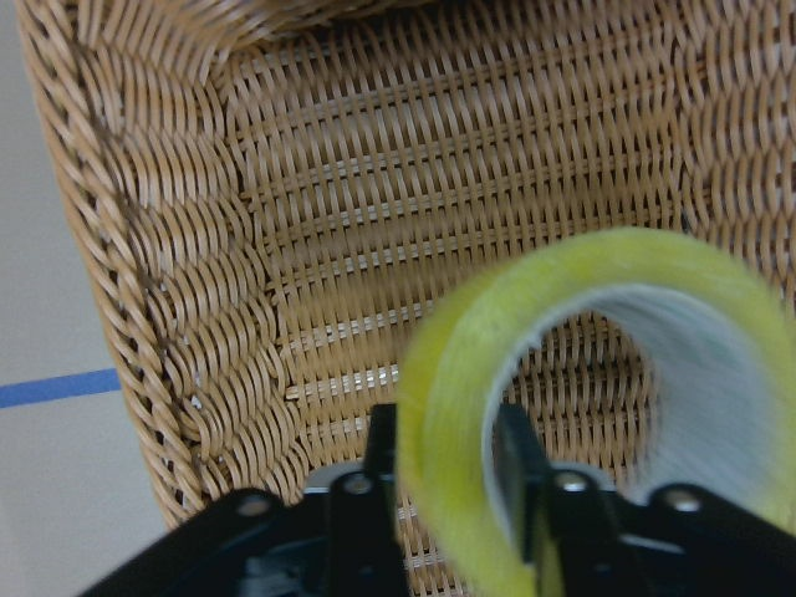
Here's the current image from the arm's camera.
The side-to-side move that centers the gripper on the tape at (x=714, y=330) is 3 in to the right.
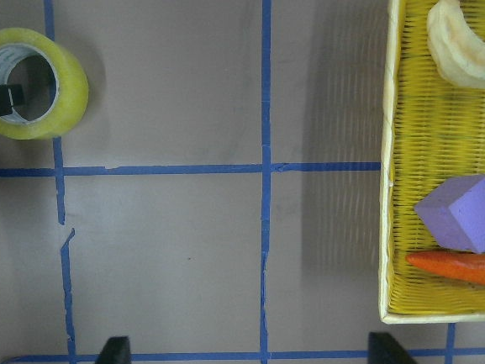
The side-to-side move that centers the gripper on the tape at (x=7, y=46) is 9 in to the left.
